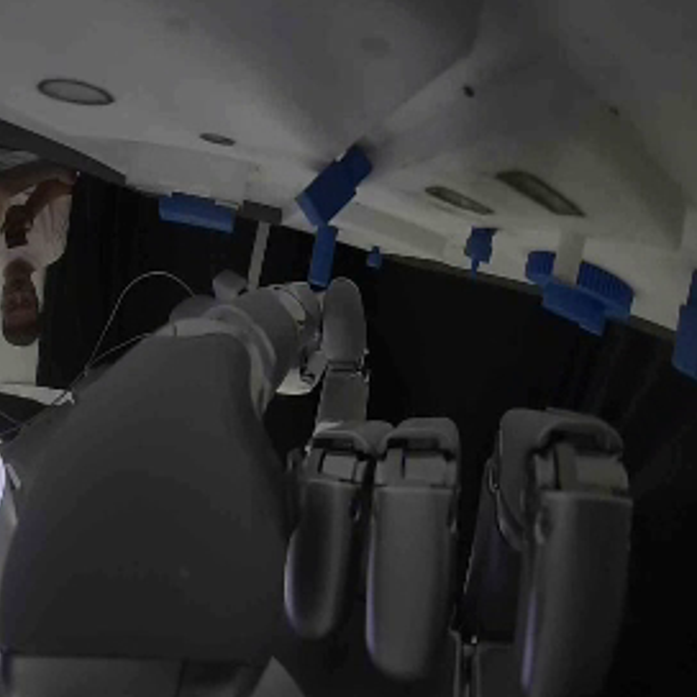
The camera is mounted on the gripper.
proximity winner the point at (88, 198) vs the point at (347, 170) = point at (347, 170)
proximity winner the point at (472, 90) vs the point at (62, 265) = point at (472, 90)
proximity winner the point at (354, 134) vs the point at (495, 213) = point at (354, 134)
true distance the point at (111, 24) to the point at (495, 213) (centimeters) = 11
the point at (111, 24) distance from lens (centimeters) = 4
